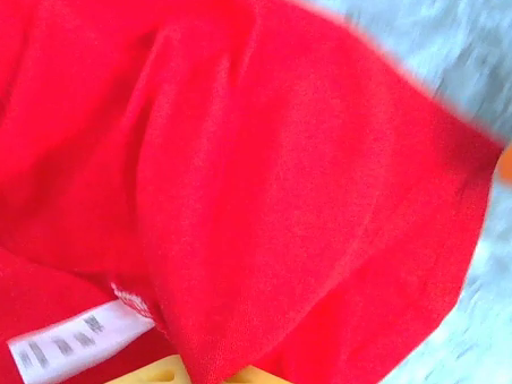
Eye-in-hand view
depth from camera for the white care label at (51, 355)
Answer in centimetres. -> Depth: 18.7 cm.
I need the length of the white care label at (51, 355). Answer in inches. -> Around 2.2 in, longest side.
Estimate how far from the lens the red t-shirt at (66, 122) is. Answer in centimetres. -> It's roughly 24.1 cm from the lens.
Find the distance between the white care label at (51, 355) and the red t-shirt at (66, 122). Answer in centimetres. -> 12.2 cm or so.
